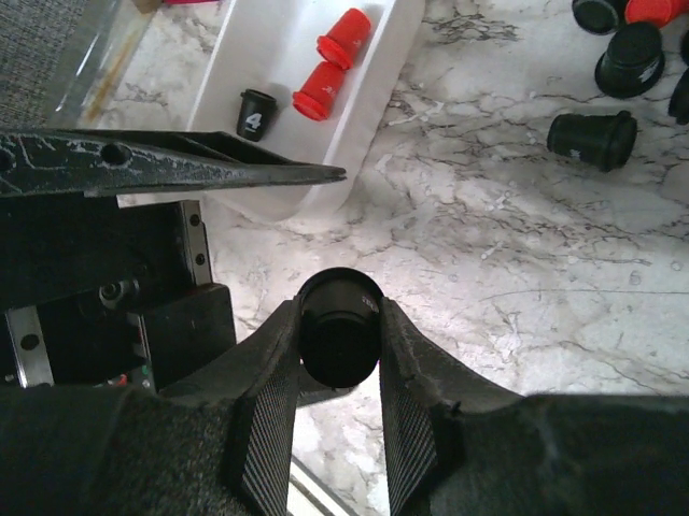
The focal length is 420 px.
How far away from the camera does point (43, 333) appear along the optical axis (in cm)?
16.7

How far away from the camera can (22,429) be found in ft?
0.105

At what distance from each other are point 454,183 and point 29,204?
262 mm

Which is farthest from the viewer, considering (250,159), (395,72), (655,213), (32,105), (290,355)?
(32,105)

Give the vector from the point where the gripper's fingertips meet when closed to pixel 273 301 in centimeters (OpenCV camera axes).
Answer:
(-6.3, 2.1, 24.9)

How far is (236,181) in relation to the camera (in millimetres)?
153

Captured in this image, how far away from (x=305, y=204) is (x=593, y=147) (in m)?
0.190

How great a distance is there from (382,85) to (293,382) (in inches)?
10.88

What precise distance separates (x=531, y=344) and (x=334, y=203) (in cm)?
17.9

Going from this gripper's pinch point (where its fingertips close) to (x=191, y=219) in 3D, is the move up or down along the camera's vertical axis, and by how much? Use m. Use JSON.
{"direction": "up", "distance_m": 0.038}

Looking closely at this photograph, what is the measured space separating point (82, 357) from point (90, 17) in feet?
1.939

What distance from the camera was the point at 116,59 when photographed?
1.836 ft

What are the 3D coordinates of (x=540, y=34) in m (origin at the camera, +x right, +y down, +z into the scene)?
(0.138, -0.160, 0.297)

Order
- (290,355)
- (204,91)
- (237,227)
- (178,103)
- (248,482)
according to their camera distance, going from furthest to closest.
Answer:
(178,103) → (237,227) → (204,91) → (290,355) → (248,482)

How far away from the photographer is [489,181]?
0.307 m

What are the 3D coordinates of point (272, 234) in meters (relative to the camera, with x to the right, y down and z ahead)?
(-0.071, -0.024, 0.404)

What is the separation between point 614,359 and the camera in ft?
0.853

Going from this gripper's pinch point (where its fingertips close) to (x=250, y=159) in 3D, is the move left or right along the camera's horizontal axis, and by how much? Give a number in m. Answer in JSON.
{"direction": "left", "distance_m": 0.037}

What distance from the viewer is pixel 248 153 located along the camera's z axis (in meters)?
0.188

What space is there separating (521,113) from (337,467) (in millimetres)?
312

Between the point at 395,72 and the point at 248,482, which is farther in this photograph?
the point at 395,72

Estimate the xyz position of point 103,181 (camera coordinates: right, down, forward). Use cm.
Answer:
(-8.3, -2.7, 14.3)

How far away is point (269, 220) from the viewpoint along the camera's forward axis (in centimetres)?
32.4

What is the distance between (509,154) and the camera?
0.301 meters

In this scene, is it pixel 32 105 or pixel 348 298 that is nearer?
pixel 348 298

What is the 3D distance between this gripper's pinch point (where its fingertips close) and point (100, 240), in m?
0.098

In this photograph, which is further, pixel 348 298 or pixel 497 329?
pixel 497 329
